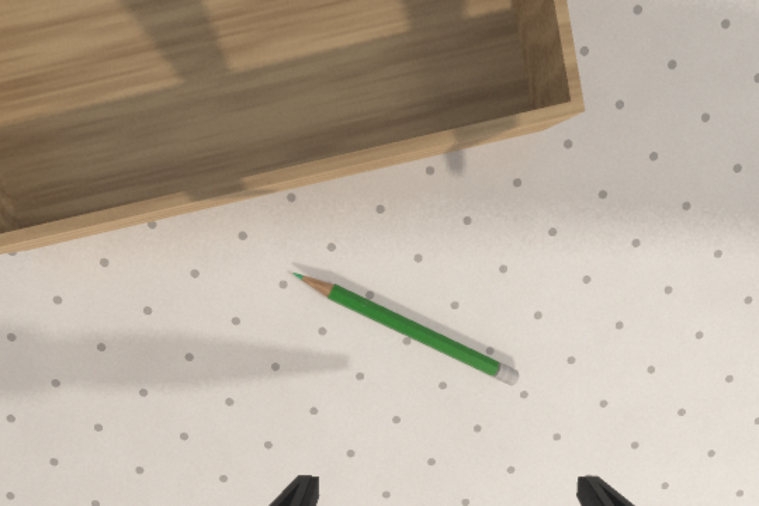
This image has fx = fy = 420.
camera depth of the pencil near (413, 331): 18.1 centimetres
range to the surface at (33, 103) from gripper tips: 20.9 centimetres
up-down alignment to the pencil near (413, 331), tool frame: up by 1.7 centimetres
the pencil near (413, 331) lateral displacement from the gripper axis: left by 0.9 centimetres
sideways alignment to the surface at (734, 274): right by 13.6 centimetres
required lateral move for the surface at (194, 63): left
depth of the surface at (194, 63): 16.7 centimetres
